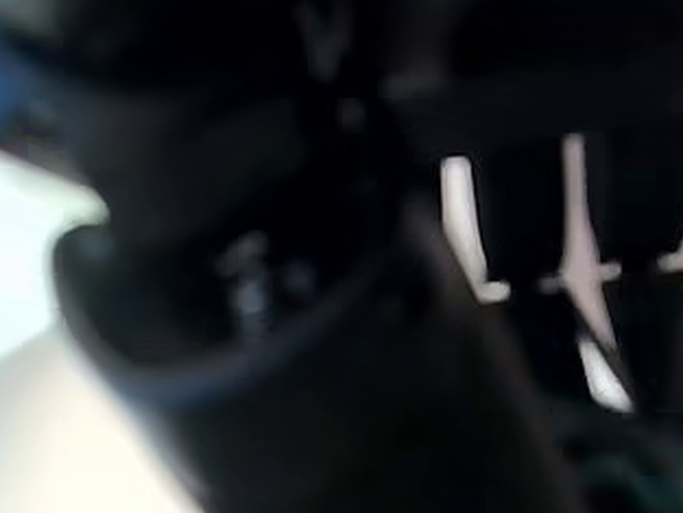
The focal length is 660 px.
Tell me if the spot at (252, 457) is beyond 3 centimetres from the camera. Yes
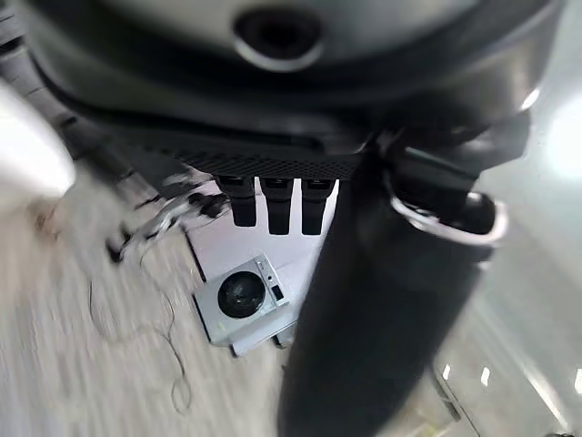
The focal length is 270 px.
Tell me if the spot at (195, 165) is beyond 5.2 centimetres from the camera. Yes
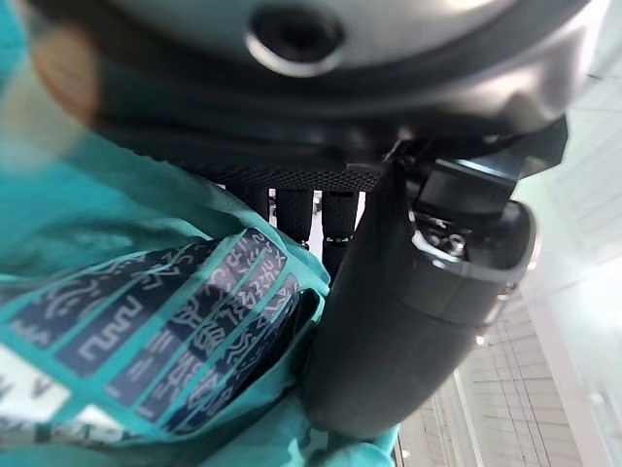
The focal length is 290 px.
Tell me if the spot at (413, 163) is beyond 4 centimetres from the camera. Yes
